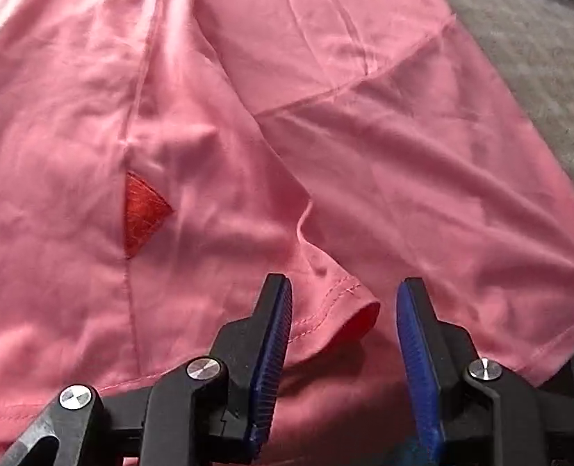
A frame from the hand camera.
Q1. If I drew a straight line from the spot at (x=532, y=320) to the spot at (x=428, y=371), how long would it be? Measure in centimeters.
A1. 11.6 centimetres

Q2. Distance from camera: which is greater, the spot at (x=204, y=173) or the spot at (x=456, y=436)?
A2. The spot at (x=204, y=173)

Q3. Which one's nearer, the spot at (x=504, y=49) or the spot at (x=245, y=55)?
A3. The spot at (x=245, y=55)

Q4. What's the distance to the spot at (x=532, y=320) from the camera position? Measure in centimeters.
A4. 16.4 centimetres

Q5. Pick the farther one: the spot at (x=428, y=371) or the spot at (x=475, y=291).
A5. The spot at (x=475, y=291)

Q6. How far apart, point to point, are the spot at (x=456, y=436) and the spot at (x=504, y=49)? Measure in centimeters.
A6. 28.7 centimetres

